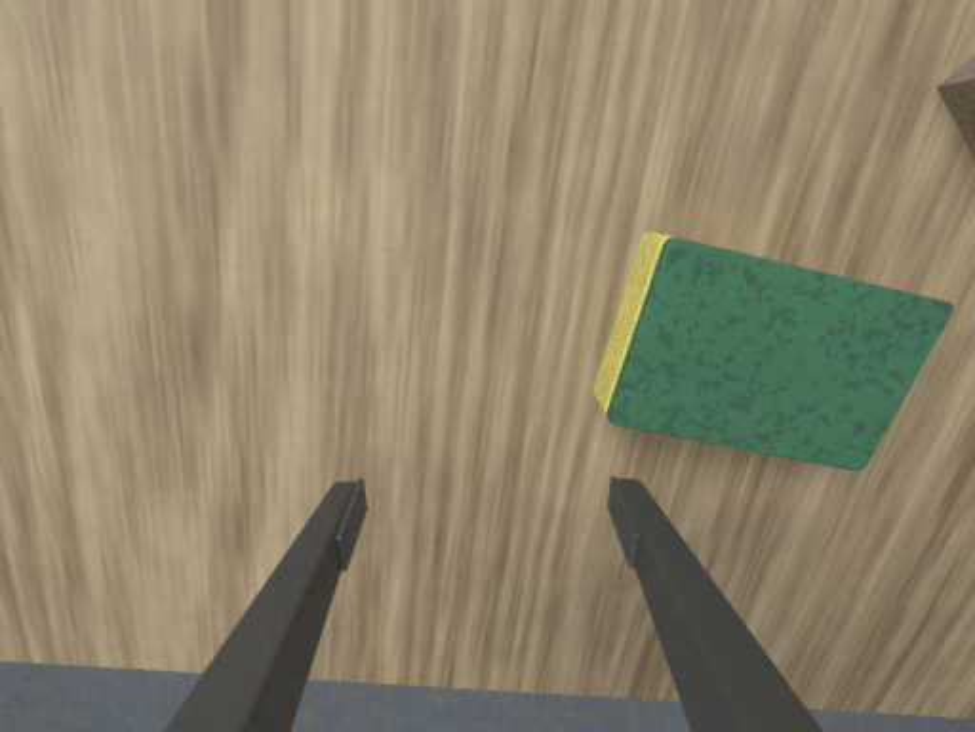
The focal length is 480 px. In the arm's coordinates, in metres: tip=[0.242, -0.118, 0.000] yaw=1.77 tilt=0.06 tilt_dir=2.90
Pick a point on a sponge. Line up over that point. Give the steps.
Sponge: at (762, 353)
Where the gripper would land: (481, 386)
Gap right in the image ≈ 0.097 m
Gap up in the image ≈ 0.022 m
Image right, in the arm's axes = (cos(yaw), sin(yaw)) = (cos(1.77), sin(1.77)) = (-0.198, 0.980)
Image up, in the arm's axes = (-sin(yaw), cos(yaw)) = (-0.980, -0.198)
Move = gap right × image right + gap up × image up = 0.097 × (-0.198, 0.980) + 0.022 × (-0.980, -0.198) = (-0.041, 0.091) m
Goal = tip + move = (0.242, -0.118) + (-0.041, 0.091) = (0.201, -0.027) m
Length of the move = √((-0.041)² + 0.091²) = 0.100 m
Lined up to begin with (within 0.02 m)? 0.100 ≥ 0.02, so no
